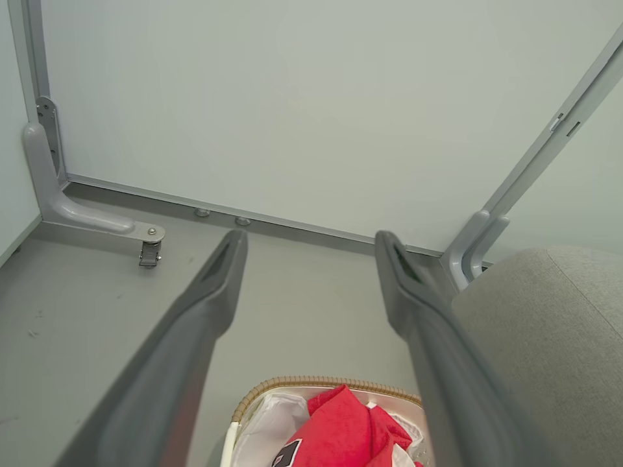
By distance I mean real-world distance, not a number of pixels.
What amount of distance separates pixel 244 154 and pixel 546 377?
66.2cm

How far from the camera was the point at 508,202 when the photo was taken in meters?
0.808

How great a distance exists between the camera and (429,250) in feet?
2.935

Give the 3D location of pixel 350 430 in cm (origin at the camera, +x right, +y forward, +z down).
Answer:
(4.7, 36.0, 23.4)

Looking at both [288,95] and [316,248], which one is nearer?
[288,95]

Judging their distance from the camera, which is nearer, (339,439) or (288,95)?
(339,439)

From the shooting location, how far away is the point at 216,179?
71.0 cm

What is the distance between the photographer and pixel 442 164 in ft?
2.393

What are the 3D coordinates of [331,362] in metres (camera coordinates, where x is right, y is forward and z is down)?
(0.042, 0.629, 0.263)

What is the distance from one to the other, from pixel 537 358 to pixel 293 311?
1.466 feet

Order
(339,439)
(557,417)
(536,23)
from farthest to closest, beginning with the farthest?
(536,23) → (557,417) → (339,439)

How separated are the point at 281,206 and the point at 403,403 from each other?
1.615ft

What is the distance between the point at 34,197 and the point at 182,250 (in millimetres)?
291

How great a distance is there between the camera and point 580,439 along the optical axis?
384 mm

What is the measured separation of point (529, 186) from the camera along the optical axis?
78.3 centimetres

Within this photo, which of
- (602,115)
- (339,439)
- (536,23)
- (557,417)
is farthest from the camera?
(602,115)

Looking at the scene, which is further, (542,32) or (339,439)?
(542,32)

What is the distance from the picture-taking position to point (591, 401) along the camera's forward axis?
15.28 inches

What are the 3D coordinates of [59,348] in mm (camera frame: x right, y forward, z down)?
(-416, 484, 190)

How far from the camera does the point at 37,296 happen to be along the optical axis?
53.4cm

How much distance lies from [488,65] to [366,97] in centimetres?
23.9

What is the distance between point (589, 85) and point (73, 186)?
118.8 centimetres

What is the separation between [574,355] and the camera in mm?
425
